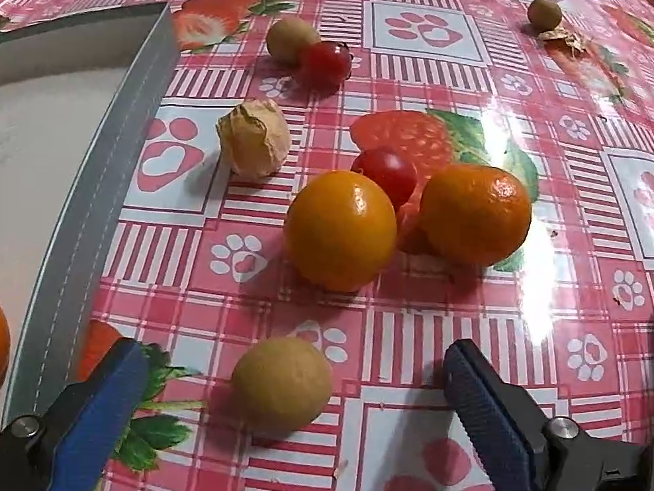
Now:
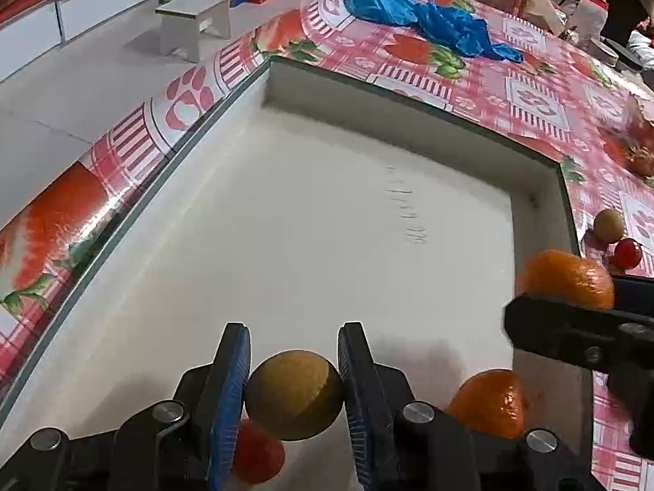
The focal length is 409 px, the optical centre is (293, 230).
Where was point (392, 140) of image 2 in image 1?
[17, 76]
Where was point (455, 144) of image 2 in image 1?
[61, 48]
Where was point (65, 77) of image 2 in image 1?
out of view
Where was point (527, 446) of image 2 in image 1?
on the gripper
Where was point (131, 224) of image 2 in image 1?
out of view
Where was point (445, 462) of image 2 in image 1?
on the gripper
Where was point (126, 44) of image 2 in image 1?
out of view
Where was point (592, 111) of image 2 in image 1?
out of view
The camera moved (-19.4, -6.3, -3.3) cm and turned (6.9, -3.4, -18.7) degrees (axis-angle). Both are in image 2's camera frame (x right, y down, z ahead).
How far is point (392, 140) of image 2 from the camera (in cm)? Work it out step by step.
Match in image 1: (17, 76)
Lens distortion: too large to triangulate
Depth by eye ≈ 26.1 cm
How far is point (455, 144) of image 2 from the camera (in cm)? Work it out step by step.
Match in image 1: (61, 48)
Lens distortion: too large to triangulate
Depth by eye ≈ 24.9 cm
